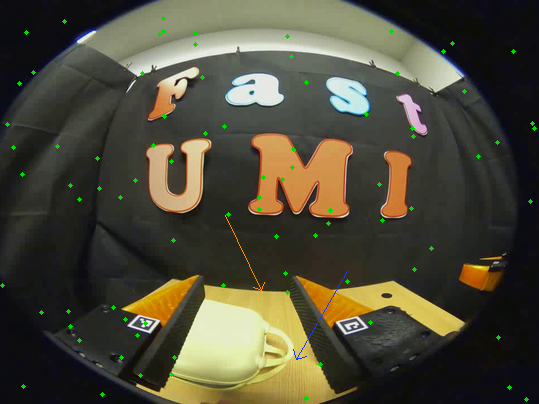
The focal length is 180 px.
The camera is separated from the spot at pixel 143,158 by 564 mm.
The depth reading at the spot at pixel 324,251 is 623 mm.
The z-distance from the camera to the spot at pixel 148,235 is 587 mm.
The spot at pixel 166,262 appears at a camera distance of 606 mm.
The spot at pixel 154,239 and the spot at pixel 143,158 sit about 374 mm from each other.
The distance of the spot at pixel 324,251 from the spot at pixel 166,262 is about 623 mm.
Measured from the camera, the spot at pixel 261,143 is 569 mm away.
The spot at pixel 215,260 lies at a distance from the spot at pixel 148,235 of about 297 mm.
